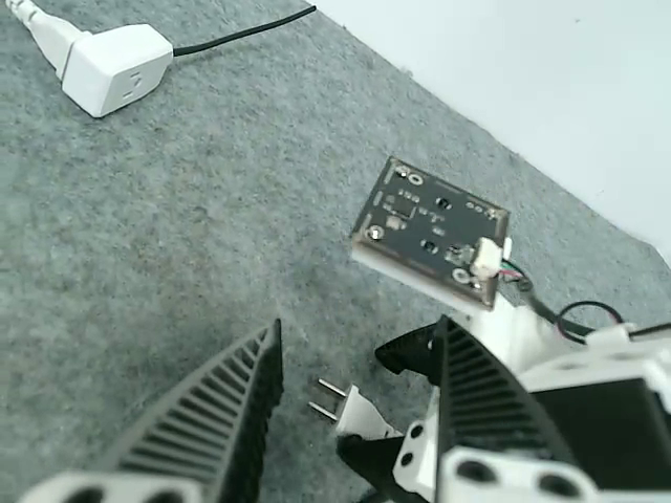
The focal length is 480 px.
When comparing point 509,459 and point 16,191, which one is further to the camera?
point 16,191

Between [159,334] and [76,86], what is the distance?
3.97 inches

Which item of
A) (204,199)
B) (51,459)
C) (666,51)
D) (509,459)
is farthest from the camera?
(666,51)

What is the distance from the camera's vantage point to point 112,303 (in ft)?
0.57

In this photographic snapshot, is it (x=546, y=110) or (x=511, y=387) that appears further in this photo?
(x=546, y=110)

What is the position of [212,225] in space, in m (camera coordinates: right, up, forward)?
(-0.049, 0.011, 0.208)

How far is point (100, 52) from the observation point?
0.18 meters

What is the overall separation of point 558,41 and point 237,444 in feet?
1.27

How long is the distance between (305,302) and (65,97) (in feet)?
0.43

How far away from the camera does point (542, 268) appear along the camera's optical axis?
0.36m

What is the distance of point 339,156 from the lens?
0.28m

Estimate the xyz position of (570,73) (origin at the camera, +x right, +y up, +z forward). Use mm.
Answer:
(196, 140, 379)

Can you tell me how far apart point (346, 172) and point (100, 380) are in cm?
17.0

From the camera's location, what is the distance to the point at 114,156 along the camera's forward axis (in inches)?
7.57

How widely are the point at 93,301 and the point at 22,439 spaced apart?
4.8 centimetres

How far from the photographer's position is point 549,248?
373mm

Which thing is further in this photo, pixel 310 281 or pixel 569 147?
pixel 569 147

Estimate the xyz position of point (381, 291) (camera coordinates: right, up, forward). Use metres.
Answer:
(0.030, -0.023, 0.254)

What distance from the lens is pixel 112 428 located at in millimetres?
160

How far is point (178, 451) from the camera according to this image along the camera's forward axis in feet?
0.27

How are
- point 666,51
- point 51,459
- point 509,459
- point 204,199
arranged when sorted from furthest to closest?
point 666,51
point 204,199
point 51,459
point 509,459

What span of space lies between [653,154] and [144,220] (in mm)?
429

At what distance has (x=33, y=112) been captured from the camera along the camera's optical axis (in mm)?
180
